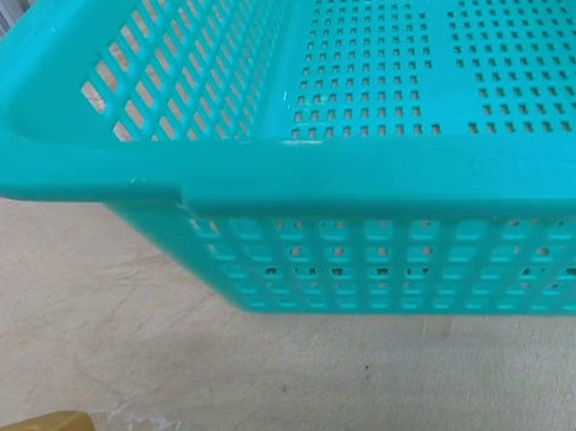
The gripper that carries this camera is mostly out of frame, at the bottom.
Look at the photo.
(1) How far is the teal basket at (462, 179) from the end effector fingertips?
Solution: 0.053 m
